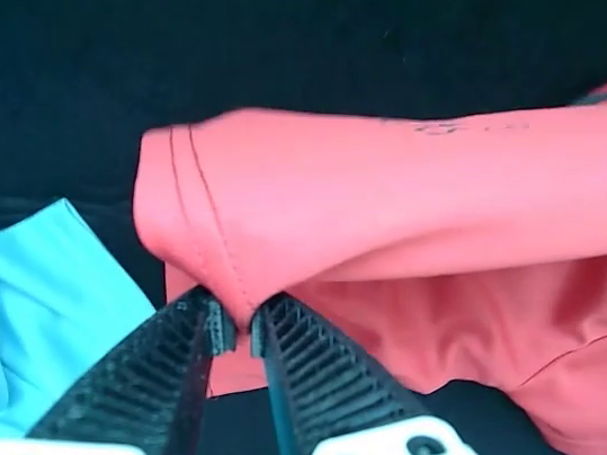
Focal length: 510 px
> What is the depth value of the cyan shirt near (14, 296)?
[a] 22.0 cm
[b] 10.9 cm
[c] 89.0 cm
[d] 44.2 cm
[a] 22.0 cm
> What is the depth value of the spot at (45, 34)?
[a] 11.7 cm
[b] 6.6 cm
[c] 3.7 cm
[d] 20.9 cm
[d] 20.9 cm
> What is the depth value of the spot at (538, 52)?
[a] 39.7 cm
[b] 21.9 cm
[b] 21.9 cm
> What is the depth value of the spot at (74, 436)?
[a] 7.8 cm
[b] 1.9 cm
[c] 3.8 cm
[a] 7.8 cm
> What is the depth value of the spot at (219, 36)?
[a] 13.2 cm
[b] 21.3 cm
[c] 34.4 cm
[b] 21.3 cm
